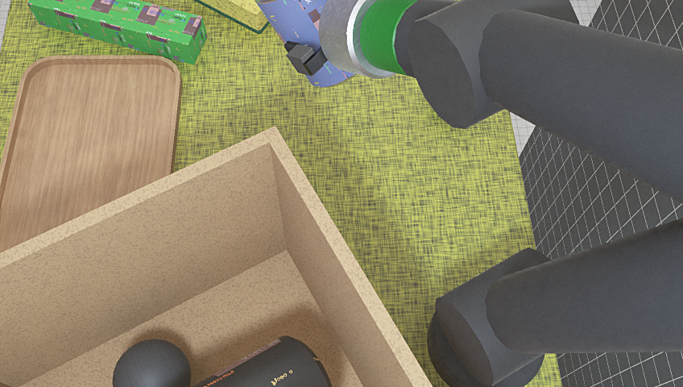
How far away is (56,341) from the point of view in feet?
1.89

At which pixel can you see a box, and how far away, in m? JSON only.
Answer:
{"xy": [127, 25], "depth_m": 0.752}

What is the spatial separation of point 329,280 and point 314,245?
32mm

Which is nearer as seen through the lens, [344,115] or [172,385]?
[172,385]

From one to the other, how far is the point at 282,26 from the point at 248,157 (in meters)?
0.18

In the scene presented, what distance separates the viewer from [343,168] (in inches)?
28.37

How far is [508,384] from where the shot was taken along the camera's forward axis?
590 millimetres

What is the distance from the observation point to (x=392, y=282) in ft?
2.18

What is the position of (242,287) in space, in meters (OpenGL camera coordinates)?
(-0.097, -0.093, -0.658)

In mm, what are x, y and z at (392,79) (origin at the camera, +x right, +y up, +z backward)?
(59, 132, -772)

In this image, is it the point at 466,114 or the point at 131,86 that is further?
the point at 131,86

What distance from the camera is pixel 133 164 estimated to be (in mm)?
715

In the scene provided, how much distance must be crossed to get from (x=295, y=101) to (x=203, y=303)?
25.1 cm

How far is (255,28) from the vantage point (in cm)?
78.8

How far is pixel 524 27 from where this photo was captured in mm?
390

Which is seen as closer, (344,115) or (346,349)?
(346,349)

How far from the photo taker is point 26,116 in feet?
2.42

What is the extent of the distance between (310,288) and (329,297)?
3.33 inches
